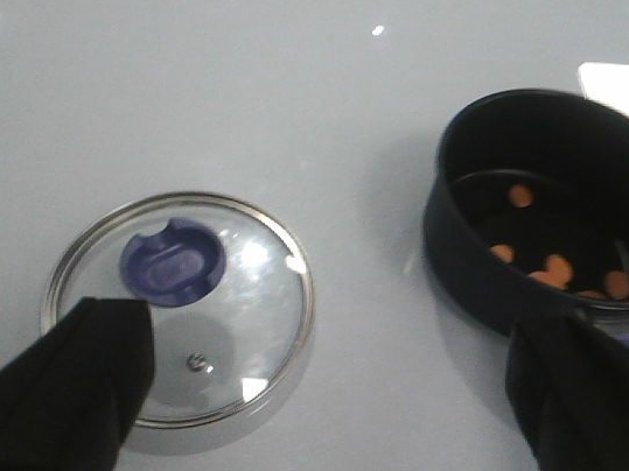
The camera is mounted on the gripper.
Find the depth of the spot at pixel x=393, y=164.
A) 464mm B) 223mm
A
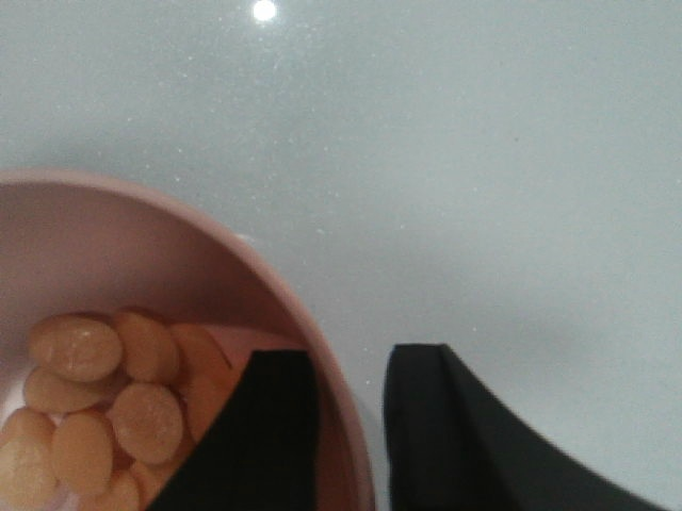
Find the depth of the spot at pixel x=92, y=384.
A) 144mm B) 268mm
A
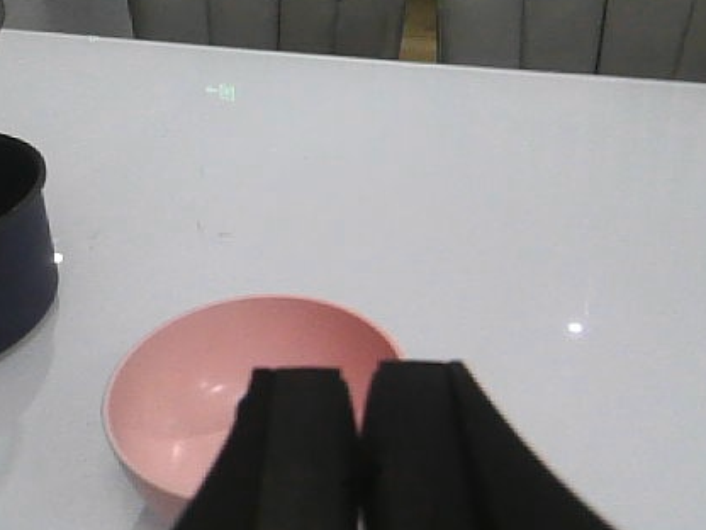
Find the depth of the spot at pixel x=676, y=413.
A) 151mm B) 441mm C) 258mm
B
